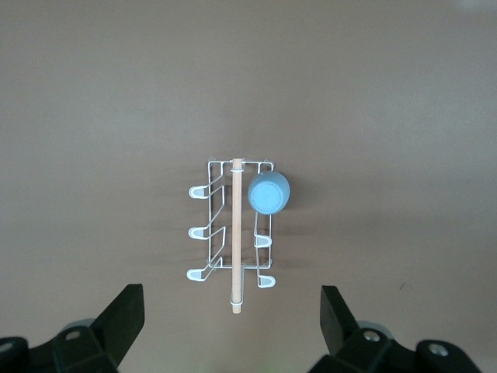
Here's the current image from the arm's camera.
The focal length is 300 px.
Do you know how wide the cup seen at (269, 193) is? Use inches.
~2.8 in
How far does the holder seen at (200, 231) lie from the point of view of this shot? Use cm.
~49.1 cm
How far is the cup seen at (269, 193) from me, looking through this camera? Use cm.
~47.1 cm
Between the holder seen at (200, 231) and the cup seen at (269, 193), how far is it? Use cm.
~12.8 cm
